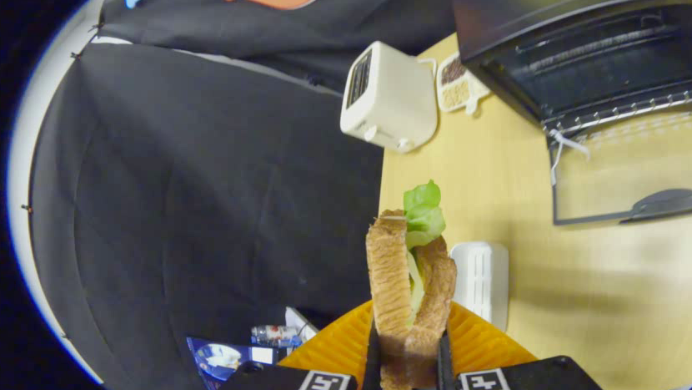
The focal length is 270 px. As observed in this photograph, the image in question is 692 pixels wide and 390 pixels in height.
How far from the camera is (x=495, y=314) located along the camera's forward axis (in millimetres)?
288

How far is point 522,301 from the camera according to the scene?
0.28 metres

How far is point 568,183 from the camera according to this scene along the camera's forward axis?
249mm

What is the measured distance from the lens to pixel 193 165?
2.732ft

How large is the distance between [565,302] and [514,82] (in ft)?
1.02

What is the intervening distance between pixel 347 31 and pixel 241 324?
1.16 m

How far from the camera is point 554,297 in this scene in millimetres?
242

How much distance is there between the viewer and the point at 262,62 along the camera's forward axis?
735 mm

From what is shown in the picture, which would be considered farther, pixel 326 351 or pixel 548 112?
pixel 548 112

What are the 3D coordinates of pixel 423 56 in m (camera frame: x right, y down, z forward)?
(0.186, -0.429, 0.609)

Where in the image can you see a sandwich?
(410,291)

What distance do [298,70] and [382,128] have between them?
495 millimetres

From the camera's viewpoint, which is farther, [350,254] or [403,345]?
[350,254]

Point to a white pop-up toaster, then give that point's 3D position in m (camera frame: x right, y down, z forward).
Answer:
(389, 96), at (0.070, -0.198, 0.439)

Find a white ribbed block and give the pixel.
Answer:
[482,280]

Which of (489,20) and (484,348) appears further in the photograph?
(489,20)

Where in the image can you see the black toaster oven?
[593,32]

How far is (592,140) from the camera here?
21.8 centimetres

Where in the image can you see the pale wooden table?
(669, 291)

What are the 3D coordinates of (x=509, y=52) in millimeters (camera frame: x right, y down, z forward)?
(126, -139, 161)

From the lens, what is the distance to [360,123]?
454mm

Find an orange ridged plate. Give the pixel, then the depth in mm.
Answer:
(480, 344), 79 mm

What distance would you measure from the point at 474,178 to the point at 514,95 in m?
0.20
